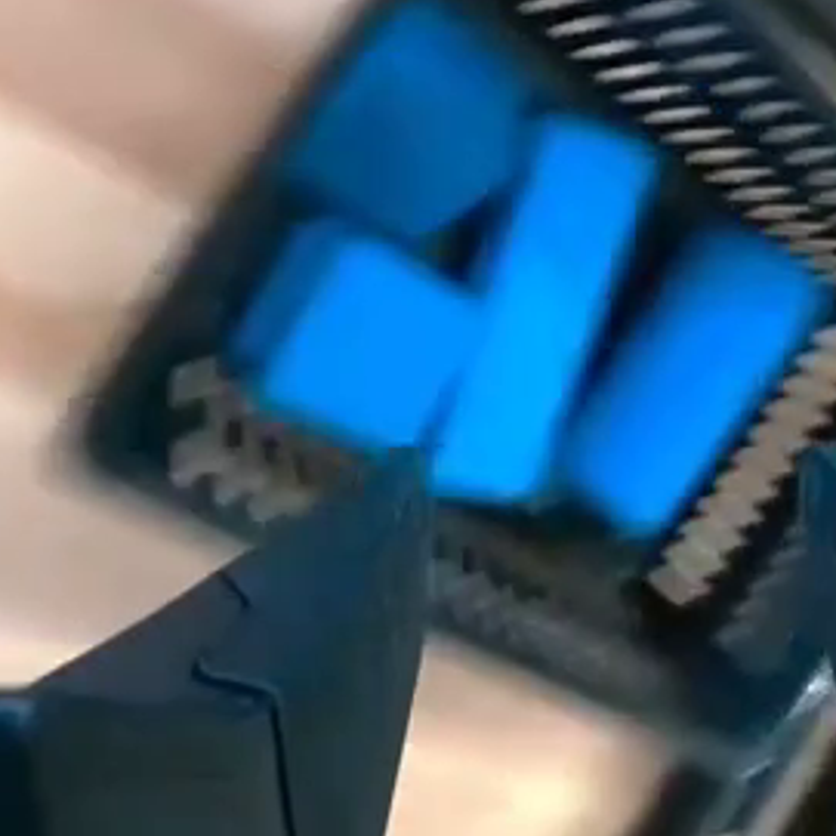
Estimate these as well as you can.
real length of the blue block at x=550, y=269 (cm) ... 7.4
